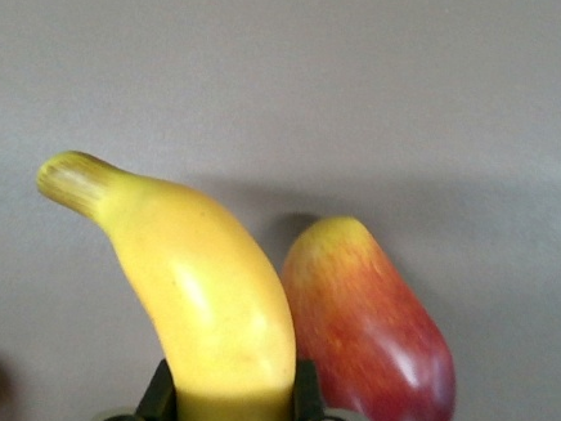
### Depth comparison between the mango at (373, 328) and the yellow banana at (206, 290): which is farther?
the mango

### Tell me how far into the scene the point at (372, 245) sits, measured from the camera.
about 23.4 centimetres

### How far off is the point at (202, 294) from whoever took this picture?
about 13.2 centimetres

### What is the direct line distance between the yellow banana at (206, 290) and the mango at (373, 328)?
about 10.7 centimetres

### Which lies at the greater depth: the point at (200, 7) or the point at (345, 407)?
the point at (200, 7)

